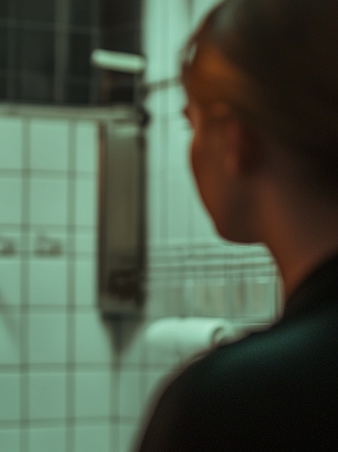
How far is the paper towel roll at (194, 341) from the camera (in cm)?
279.3
